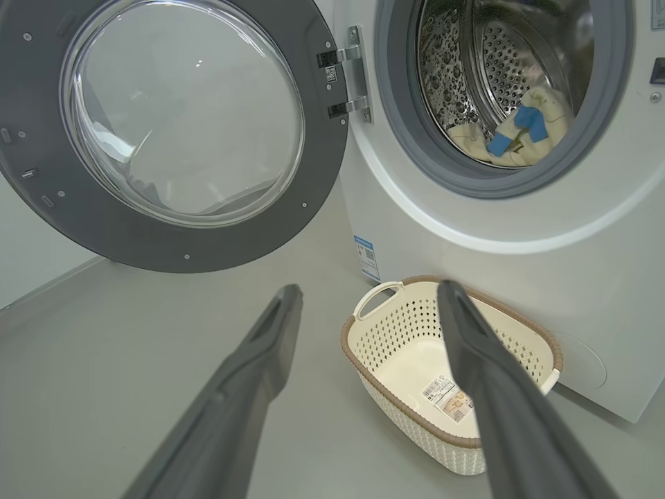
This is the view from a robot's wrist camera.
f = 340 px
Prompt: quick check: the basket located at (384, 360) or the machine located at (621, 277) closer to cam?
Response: The machine

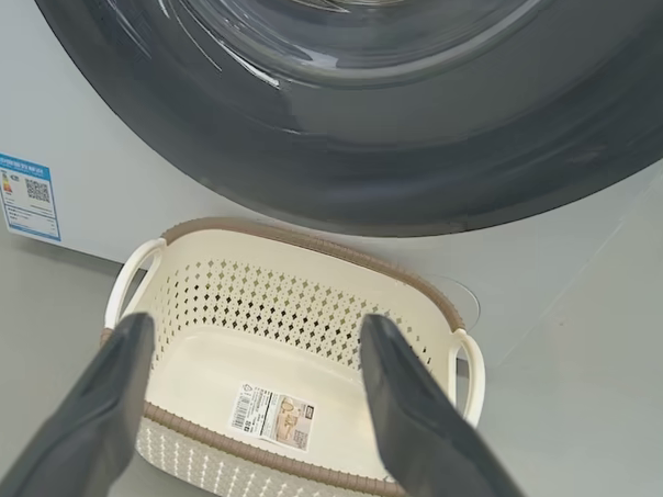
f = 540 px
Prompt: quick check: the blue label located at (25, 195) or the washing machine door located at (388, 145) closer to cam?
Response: The washing machine door

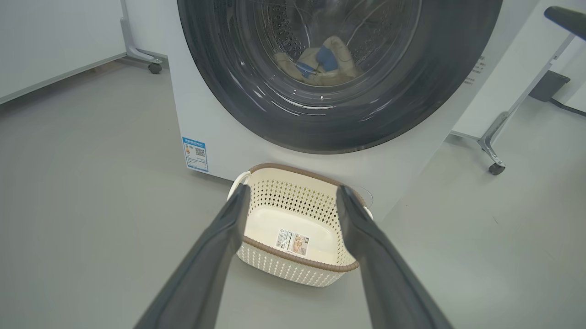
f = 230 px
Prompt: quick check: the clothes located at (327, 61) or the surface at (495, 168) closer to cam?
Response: The clothes located at (327, 61)

